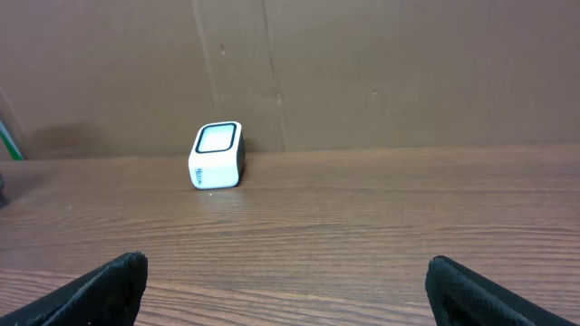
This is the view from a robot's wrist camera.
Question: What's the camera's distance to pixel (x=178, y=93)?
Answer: Its depth is about 0.650 meters.

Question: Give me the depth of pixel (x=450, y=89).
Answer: 0.518 meters from the camera.

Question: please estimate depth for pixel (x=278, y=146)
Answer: It's about 0.648 meters away.

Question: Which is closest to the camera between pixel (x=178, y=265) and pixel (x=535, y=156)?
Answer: That would be pixel (x=178, y=265).

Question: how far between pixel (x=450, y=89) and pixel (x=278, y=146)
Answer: The distance is about 0.349 meters.

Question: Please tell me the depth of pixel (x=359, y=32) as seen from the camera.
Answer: Roughly 0.514 meters from the viewpoint.

